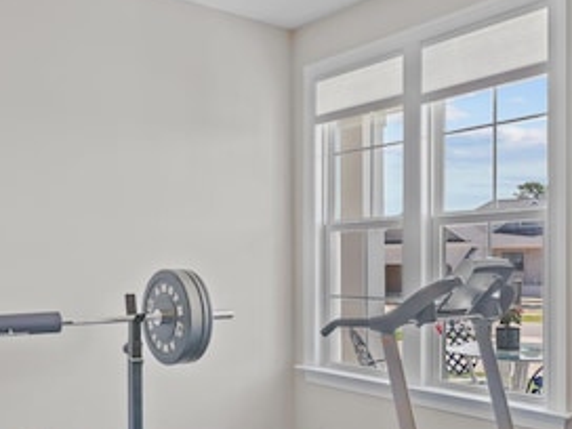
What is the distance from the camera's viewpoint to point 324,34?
419 cm

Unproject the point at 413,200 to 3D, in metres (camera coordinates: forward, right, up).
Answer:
(3.59, 0.67, 0.06)

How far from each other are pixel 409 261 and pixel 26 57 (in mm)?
2188

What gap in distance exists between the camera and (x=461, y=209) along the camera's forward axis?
3.43m

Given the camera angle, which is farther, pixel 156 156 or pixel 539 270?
pixel 156 156

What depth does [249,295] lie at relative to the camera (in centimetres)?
406

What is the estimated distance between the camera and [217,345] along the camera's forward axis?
3887 mm

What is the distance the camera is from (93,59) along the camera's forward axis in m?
3.48

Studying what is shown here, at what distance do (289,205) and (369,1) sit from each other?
4.23 ft

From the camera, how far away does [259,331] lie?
4.10 m

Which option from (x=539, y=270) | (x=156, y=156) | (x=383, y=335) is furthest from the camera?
(x=156, y=156)

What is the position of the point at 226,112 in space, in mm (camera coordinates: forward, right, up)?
(4030, -362, 596)

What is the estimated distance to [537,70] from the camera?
3.12 meters

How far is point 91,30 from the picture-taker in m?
3.48

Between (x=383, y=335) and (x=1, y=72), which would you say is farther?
(x=1, y=72)

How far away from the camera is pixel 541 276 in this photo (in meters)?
3.08

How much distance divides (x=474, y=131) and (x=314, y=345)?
5.35 ft

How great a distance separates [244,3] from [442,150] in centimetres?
142

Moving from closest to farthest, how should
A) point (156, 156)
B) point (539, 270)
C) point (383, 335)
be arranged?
point (383, 335) → point (539, 270) → point (156, 156)

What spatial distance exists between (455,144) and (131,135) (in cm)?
169

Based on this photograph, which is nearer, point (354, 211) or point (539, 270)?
point (539, 270)

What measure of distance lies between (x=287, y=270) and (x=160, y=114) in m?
1.27

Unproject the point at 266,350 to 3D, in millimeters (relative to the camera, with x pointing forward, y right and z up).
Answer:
(4125, -129, -853)
